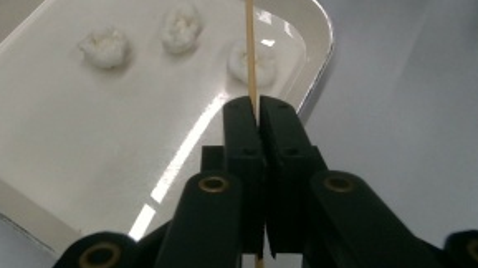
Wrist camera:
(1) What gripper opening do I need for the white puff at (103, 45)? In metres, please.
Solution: 0.020 metres.
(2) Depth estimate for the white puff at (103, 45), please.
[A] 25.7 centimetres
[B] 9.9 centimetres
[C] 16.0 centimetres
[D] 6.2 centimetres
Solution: [C]
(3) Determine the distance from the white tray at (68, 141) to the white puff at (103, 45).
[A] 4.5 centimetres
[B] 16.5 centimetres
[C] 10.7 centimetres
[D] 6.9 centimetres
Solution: [A]
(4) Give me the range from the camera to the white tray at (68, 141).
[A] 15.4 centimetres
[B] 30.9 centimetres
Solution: [A]
